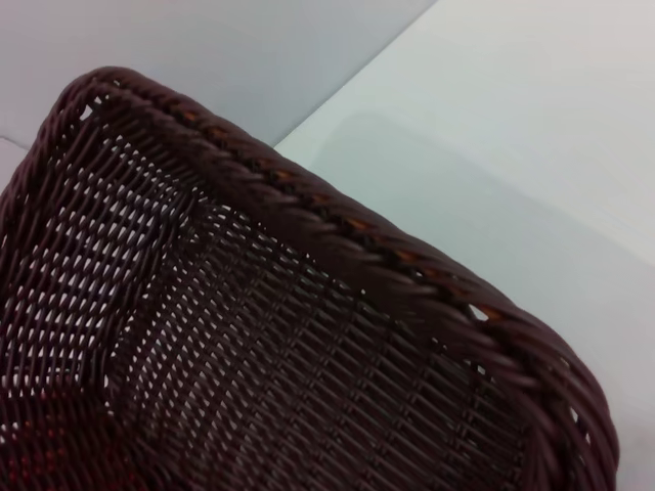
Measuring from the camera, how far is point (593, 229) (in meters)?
0.265

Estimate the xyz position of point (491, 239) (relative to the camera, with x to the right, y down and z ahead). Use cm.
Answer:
(7.6, -0.3, 30.1)

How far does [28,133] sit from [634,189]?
41.8 cm

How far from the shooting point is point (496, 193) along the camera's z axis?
310 mm

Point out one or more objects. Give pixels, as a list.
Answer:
- brown basket (257, 339)

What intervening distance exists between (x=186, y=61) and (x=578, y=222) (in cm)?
28.9

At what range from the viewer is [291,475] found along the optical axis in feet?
1.011

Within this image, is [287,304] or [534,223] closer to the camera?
[534,223]

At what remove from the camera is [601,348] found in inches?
9.57

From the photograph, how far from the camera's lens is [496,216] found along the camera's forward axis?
30.4 centimetres

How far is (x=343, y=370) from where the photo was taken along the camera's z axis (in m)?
0.318

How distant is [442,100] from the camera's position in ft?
1.214

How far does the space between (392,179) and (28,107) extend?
0.901 ft

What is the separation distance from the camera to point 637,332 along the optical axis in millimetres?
237

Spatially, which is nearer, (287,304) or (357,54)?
(287,304)

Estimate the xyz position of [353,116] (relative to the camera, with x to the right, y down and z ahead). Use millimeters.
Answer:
(13, -92, 435)

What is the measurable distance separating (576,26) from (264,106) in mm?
232

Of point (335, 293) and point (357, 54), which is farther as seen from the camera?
point (357, 54)
